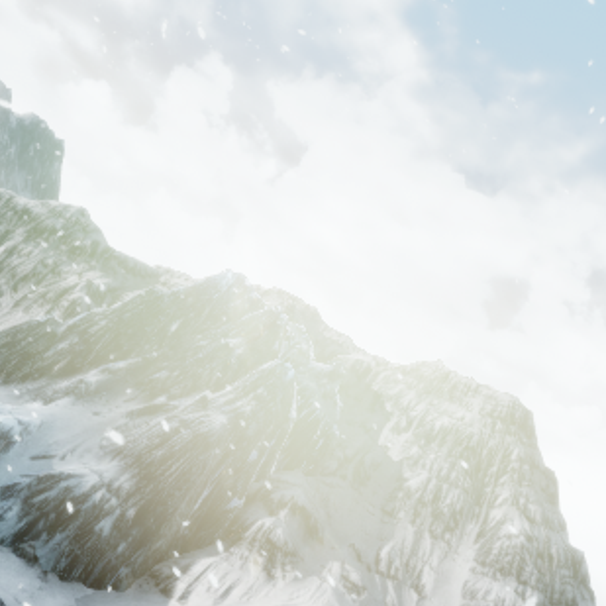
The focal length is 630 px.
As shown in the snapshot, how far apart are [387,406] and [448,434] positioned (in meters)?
1.92

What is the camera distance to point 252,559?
350 inches

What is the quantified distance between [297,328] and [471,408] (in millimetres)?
4454

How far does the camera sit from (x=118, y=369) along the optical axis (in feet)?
37.5

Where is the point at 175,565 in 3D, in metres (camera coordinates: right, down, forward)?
(-1.70, 3.56, 8.52)

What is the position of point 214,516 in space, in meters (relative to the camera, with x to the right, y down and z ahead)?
(-1.30, 3.22, 9.45)

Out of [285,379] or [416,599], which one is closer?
[416,599]

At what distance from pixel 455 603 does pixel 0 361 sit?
8.59 metres

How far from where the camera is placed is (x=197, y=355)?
12.4 metres

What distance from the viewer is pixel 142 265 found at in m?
17.7

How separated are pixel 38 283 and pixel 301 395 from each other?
7.52 metres

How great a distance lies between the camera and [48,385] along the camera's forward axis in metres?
10.7

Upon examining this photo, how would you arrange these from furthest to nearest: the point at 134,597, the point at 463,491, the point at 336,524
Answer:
the point at 463,491
the point at 336,524
the point at 134,597

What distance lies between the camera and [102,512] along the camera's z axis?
840 cm

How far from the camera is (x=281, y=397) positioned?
11322 mm

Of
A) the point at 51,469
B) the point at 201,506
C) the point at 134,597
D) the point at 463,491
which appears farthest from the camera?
the point at 463,491

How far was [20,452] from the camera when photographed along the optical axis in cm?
874

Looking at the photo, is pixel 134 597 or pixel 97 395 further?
pixel 97 395

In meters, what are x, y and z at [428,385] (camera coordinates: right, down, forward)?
(2.94, 1.93, 14.37)

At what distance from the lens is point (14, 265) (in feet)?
51.4

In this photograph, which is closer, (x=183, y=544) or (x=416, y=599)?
(x=183, y=544)

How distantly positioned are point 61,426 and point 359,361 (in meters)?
7.99

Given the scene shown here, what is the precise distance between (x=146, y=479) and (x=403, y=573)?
448cm
